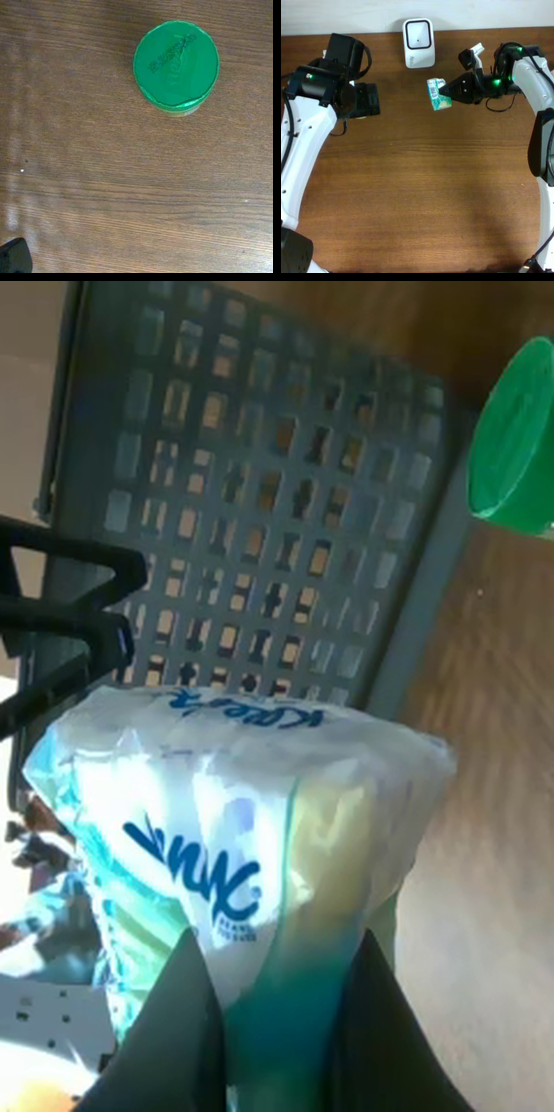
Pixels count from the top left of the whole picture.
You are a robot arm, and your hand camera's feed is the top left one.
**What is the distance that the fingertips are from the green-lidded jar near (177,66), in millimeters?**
My estimate: 153 millimeters.

